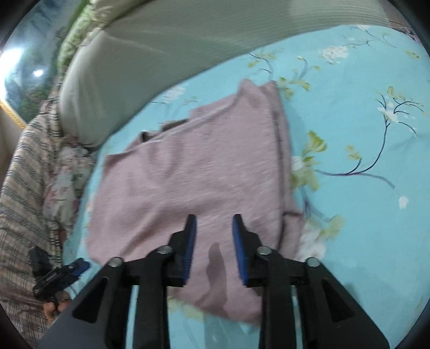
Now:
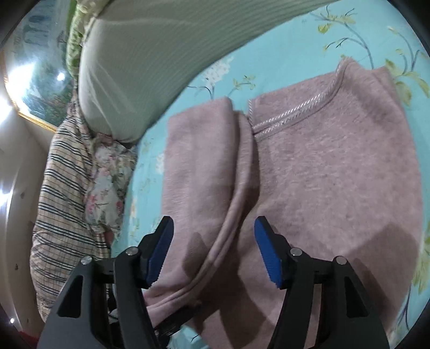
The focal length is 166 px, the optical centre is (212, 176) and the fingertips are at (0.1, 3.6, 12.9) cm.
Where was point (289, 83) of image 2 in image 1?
[217, 99]
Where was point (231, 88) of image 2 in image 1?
[181, 103]
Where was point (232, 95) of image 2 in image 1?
[181, 108]
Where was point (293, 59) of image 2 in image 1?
[227, 85]
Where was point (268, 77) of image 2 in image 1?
[207, 97]
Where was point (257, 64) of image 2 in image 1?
[203, 88]
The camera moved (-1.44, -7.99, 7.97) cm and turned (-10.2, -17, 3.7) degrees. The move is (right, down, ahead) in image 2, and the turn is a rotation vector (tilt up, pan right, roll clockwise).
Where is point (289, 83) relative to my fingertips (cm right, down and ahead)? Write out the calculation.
In image 1: (217, 99)
Lens distortion: too large to triangulate
Depth by eye ≈ 18.7 cm
Right of the camera ≈ 10.7 cm
Down from the camera ≈ -13.2 cm
Offset = (right, down, depth) - fingertips = (10.7, -13.2, 18.7) - (0.1, 3.6, 12.9) = (10.6, -16.8, 5.8) cm
If I closed now, would that point be between the fingertips? no
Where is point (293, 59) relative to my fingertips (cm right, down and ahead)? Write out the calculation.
In image 1: (227, 85)
Lens distortion: too large to triangulate
Depth by eye ≈ 18.1 cm
Right of the camera ≈ 12.2 cm
Down from the camera ≈ -17.9 cm
Offset = (right, down, depth) - fingertips = (12.2, -17.9, 18.1) - (0.1, 3.6, 12.9) = (12.1, -21.5, 5.2) cm
If I closed now, would that point be between the fingertips? no
